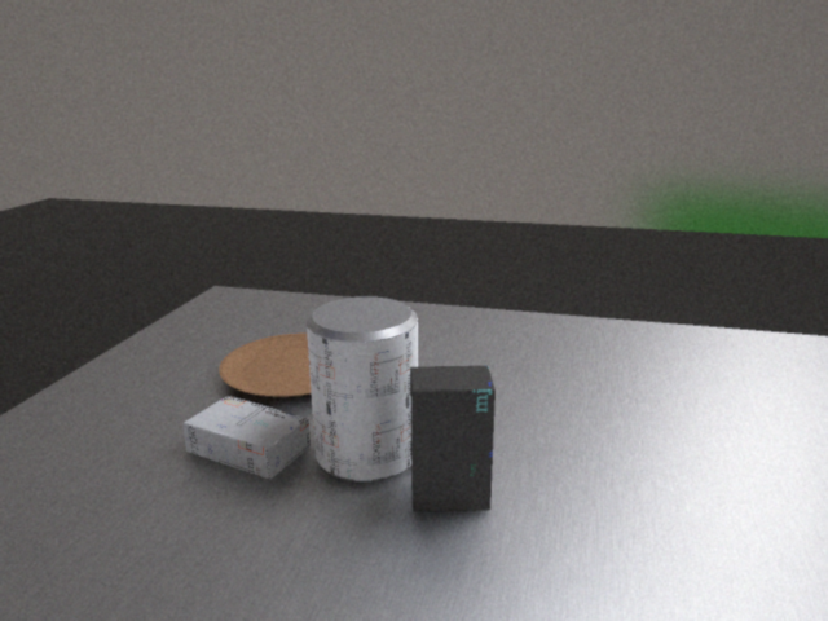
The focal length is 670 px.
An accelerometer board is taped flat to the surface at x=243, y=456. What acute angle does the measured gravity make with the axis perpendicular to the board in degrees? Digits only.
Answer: 90
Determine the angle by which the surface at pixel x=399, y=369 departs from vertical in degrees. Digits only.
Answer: 0
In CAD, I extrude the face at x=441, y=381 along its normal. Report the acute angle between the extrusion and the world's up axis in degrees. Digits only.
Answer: 0
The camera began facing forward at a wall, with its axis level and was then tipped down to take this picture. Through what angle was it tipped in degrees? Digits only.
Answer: 21
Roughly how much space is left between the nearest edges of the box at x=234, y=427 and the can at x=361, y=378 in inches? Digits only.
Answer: 0.3
